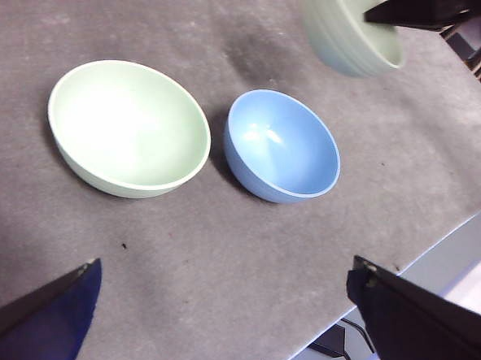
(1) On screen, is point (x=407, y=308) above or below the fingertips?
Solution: Below.
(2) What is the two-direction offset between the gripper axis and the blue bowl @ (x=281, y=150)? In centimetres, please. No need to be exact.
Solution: 7 right, then 3 down
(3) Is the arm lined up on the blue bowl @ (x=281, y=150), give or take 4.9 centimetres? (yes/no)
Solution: No.
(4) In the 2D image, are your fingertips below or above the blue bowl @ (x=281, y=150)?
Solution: Below.
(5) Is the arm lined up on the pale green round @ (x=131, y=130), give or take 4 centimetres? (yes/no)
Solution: No.
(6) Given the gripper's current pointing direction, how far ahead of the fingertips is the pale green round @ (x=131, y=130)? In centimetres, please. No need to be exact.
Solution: 26
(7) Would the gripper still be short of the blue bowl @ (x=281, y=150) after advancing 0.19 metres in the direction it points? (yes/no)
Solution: Yes.
